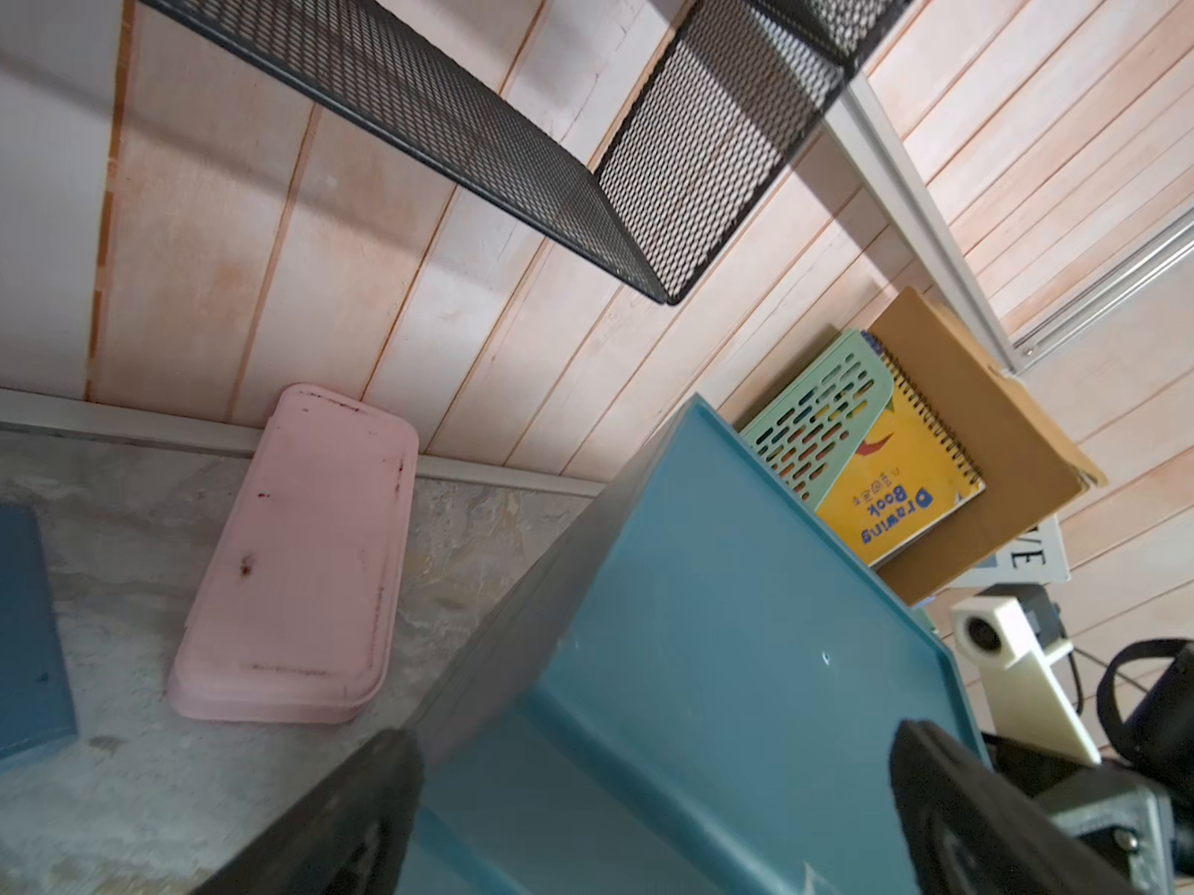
**In the real world, how long is the pink case at x=282, y=654? A rough figure will do. Reply in plain English.**
0.19m.

